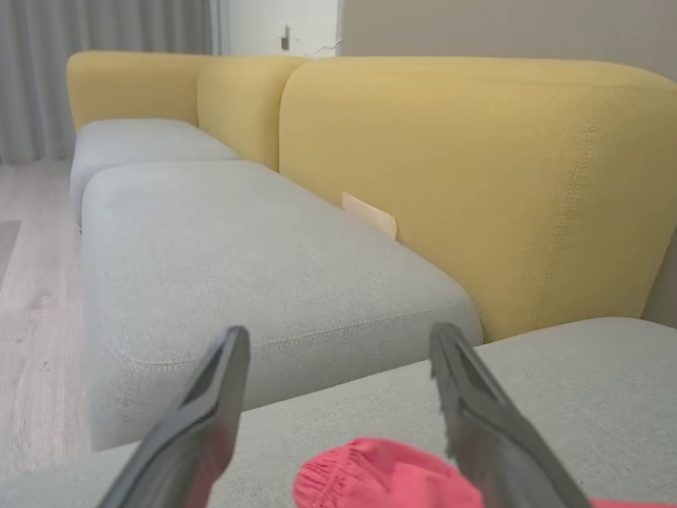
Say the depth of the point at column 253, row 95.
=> 66.2 inches
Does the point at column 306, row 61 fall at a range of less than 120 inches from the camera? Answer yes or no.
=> yes
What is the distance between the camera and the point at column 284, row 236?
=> 33.1 inches
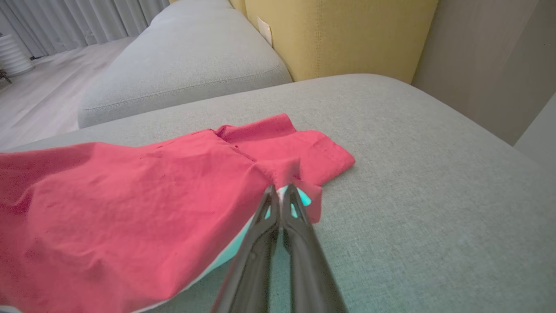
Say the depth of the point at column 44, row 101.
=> 58.5 inches
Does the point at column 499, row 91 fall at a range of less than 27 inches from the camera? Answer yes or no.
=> yes
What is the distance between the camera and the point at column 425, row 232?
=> 6.3 inches
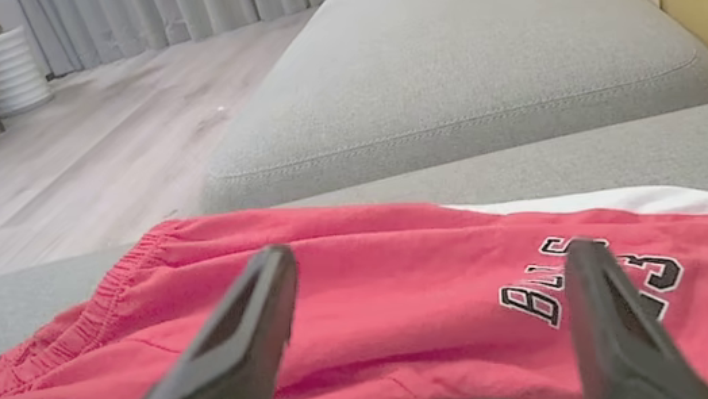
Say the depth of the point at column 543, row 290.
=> 9.3 inches
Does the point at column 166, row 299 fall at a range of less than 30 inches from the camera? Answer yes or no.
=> yes
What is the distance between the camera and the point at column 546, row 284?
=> 9.3 inches
